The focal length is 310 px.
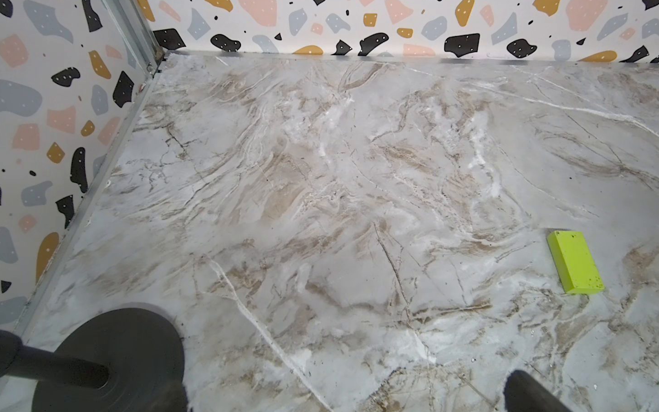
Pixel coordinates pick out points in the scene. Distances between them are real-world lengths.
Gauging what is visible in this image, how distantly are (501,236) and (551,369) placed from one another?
0.123 meters

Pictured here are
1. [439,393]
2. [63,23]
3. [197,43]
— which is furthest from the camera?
[197,43]

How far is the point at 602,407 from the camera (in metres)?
0.242

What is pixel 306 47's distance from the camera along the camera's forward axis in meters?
0.499

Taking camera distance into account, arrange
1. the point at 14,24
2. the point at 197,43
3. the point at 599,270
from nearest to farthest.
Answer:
the point at 599,270 → the point at 14,24 → the point at 197,43

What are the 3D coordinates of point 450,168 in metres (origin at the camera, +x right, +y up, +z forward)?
(0.149, 0.042, 0.375)

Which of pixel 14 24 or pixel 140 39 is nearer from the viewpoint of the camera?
pixel 14 24

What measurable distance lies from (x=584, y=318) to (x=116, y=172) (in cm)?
52.4

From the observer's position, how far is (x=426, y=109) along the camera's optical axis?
428 mm

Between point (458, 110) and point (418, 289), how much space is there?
0.840 feet

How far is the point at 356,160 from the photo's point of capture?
1.256ft

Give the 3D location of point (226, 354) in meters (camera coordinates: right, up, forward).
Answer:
(-0.091, -0.124, 0.269)

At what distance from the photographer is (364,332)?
27.6cm

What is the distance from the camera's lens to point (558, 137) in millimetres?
403

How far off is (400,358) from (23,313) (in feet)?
1.328

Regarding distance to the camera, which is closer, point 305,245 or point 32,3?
point 305,245

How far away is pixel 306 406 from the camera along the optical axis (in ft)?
0.810

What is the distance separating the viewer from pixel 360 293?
0.295 metres

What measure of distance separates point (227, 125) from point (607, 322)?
468 millimetres

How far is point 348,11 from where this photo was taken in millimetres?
456

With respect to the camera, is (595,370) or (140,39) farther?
(140,39)

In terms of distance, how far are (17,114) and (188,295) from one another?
0.257 meters

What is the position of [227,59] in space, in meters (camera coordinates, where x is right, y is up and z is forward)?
(-0.158, 0.211, 0.486)
